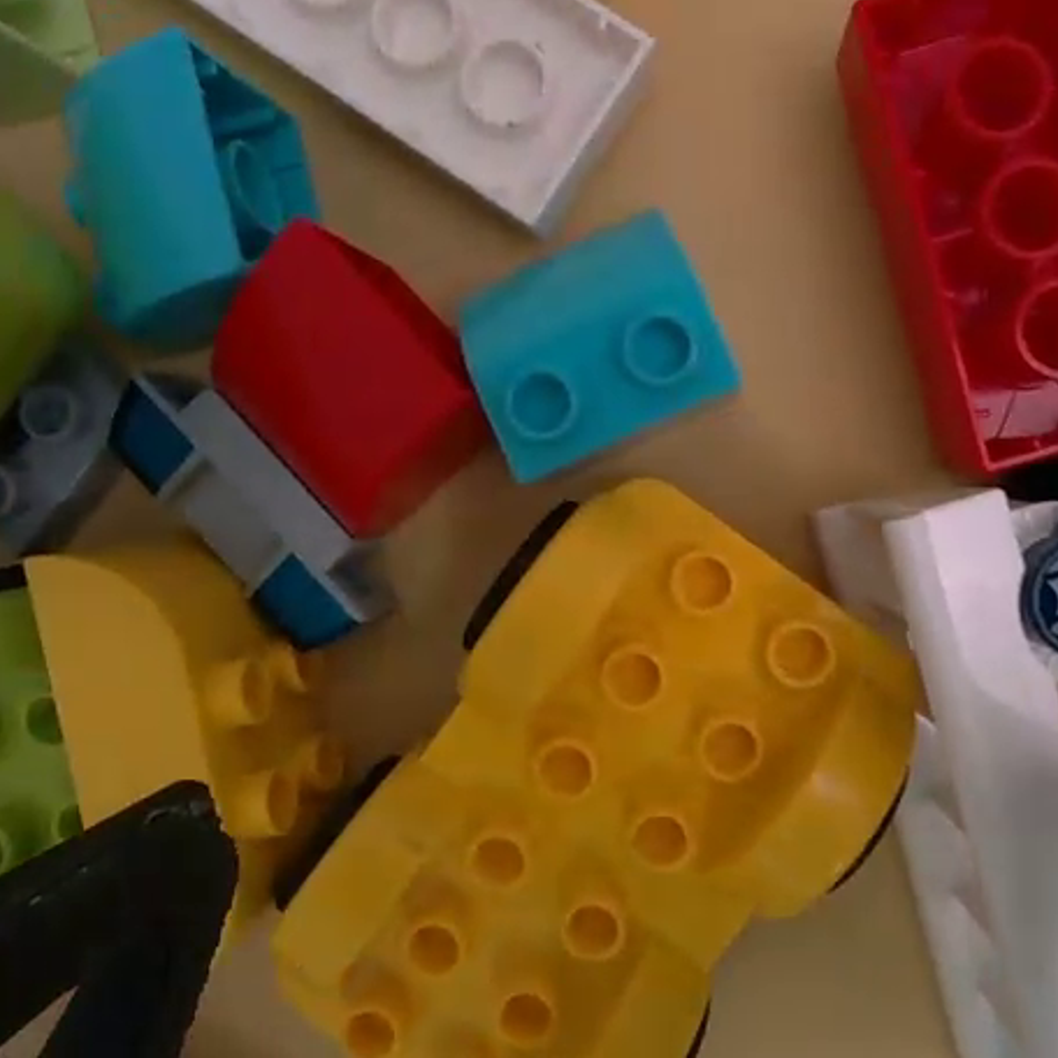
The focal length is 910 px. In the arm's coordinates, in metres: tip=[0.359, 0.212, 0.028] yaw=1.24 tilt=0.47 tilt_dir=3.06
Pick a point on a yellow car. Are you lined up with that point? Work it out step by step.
Yellow car: at (620, 757)
Going straight down, the gripper lands at: (691, 758)
Error right in the picture ≈ -0.010 m
Error up in the picture ≈ 0.000 m
Picture right, in the arm's axes = (cos(yaw), sin(yaw)) = (cos(1.24), sin(1.24)) = (0.325, 0.946)
Picture up, in the arm's axes = (-sin(yaw), cos(yaw)) = (-0.946, 0.325)
Move = error right × picture right + error up × picture up = -0.010 × (0.325, 0.946) + 0.000 × (-0.946, 0.325) = (-0.003, -0.009) m
Target = tip + move = (0.359, 0.212) + (-0.003, -0.009) = (0.356, 0.203) m
Length of the move = √((-0.003)² + (-0.009)²) = 0.009 m
Lined up (within 0.02 m)? 0.009 < 0.02, so yes
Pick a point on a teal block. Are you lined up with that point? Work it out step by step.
Teal block: at (599, 346)
Going straight down, the gripper lands at: (691, 758)
Error right in the picture ≈ -0.012 m
Error up in the picture ≈ 0.055 m
Picture right, in the arm's axes = (cos(yaw), sin(yaw)) = (cos(1.24), sin(1.24)) = (0.325, 0.946)
Picture up, in the arm's axes = (-sin(yaw), cos(yaw)) = (-0.946, 0.325)
Move = error right × picture right + error up × picture up = -0.012 × (0.325, 0.946) + 0.055 × (-0.946, 0.325) = (-0.056, 0.007) m
Target = tip + move = (0.359, 0.212) + (-0.056, 0.007) = (0.303, 0.219) m
Length of the move = √((-0.056)² + 0.007²) = 0.056 m
Lined up (within 0.02 m)? 0.056 ≥ 0.02, so no
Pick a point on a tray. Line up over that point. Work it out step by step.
Tray: at (792, 339)
Going straight down, the gripper lands at: (691, 758)
Error right in the picture ≈ 0.014 m
Error up in the picture ≈ 0.061 m
Picture right, in the arm's axes = (cos(yaw), sin(yaw)) = (cos(1.24), sin(1.24)) = (0.325, 0.946)
Picture up, in the arm's axes = (-sin(yaw), cos(yaw)) = (-0.946, 0.325)
Move = error right × picture right + error up × picture up = 0.014 × (0.325, 0.946) + 0.061 × (-0.946, 0.325) = (-0.053, 0.033) m
Target = tip + move = (0.359, 0.212) + (-0.053, 0.033) = (0.306, 0.245) m
Length of the move = √((-0.053)² + 0.033²) = 0.062 m
Lined up to begin with (within 0.02 m)? 0.062 ≥ 0.02, so no
